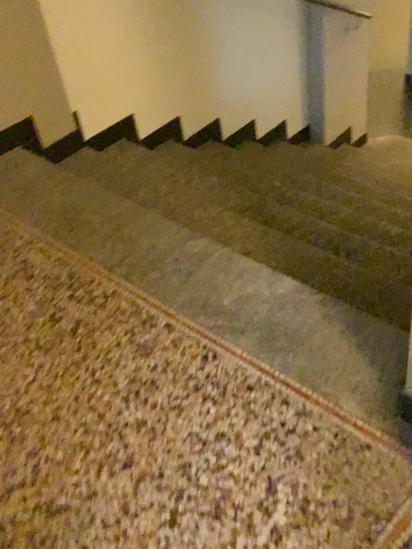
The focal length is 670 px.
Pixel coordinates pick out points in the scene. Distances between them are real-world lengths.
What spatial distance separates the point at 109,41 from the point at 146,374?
188 cm

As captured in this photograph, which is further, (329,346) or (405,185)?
(405,185)

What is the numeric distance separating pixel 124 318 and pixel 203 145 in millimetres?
2014

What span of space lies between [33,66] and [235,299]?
4.60ft

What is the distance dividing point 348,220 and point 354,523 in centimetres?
164

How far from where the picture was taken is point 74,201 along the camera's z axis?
239 centimetres

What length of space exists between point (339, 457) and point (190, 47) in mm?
2581

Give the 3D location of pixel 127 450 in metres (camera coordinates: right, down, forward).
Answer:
(-0.18, 0.41, 1.60)

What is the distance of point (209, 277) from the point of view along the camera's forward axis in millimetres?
2002

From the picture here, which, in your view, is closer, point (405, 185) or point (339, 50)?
point (405, 185)

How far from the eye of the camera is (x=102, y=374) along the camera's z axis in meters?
1.79

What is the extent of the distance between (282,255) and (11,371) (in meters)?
0.96

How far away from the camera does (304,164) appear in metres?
3.82

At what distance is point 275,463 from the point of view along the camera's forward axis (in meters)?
1.52

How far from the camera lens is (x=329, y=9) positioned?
158 inches

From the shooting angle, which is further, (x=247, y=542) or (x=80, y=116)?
(x=80, y=116)

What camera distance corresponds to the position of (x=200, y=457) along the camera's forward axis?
1.56 meters

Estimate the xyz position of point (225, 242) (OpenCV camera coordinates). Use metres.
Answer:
(0.07, -0.11, 2.32)

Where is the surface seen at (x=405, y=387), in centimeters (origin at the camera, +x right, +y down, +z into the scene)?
(44, 25, 146)

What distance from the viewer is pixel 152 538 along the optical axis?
4.72ft

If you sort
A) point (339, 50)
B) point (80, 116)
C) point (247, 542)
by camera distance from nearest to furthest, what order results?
1. point (247, 542)
2. point (80, 116)
3. point (339, 50)

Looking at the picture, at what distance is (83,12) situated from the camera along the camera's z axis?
2875mm

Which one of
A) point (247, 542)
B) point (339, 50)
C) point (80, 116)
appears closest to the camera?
point (247, 542)
